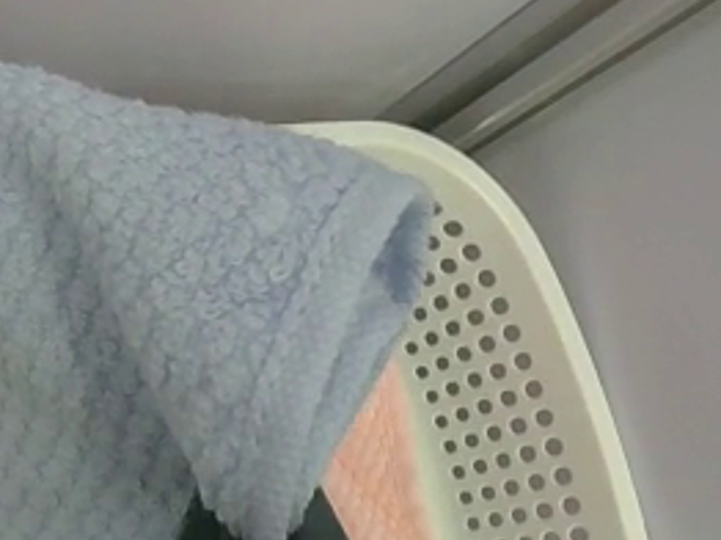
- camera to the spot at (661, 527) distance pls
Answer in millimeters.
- 396 millimeters.
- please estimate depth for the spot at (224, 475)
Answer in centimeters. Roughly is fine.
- 12 centimeters.
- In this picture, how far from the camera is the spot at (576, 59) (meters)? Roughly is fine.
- 0.38 meters.
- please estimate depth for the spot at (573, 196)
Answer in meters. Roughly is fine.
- 0.41 meters.
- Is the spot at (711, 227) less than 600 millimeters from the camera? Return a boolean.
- True
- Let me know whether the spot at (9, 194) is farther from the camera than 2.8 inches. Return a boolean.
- True
